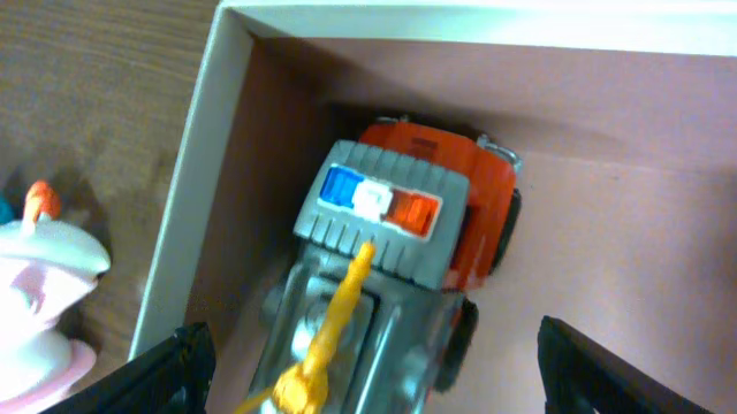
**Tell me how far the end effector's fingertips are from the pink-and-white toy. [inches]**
~7.2 in

